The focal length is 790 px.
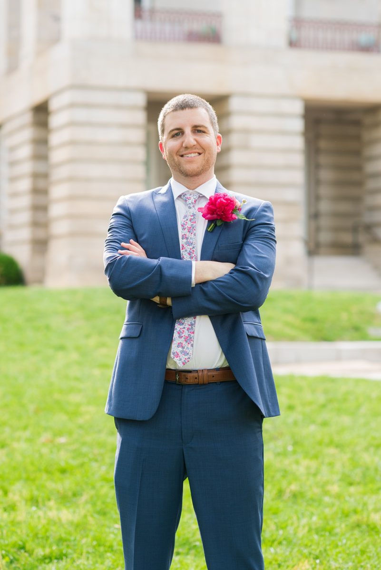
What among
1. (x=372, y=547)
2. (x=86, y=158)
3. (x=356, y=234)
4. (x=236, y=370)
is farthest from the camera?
(x=356, y=234)

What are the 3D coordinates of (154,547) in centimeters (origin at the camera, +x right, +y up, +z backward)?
(-16, -117, -352)

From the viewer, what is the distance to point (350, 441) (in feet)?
23.6

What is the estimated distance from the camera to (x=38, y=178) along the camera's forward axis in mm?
23047

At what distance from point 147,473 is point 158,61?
57.5ft

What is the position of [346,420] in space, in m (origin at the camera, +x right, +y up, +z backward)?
(1.56, -1.36, -7.92)

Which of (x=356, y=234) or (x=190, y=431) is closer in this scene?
(x=190, y=431)

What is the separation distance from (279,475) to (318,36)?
19.3 metres

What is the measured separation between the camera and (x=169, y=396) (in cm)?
352

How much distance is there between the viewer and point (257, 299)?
3611 mm

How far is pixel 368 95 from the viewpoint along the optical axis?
2125 cm

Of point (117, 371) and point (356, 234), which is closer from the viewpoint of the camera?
point (117, 371)

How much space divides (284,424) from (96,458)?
1.99m

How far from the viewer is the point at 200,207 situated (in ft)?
11.9

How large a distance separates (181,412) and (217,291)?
0.56 m

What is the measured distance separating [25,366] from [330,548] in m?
5.87

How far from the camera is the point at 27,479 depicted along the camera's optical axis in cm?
608

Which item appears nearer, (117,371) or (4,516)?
(117,371)

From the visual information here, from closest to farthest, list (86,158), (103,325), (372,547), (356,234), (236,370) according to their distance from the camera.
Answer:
(236,370) → (372,547) → (103,325) → (86,158) → (356,234)

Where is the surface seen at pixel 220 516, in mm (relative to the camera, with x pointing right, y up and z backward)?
(135, -1024, -3488)

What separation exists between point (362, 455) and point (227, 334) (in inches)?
146

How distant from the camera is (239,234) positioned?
372 cm

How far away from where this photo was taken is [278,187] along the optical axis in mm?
20641
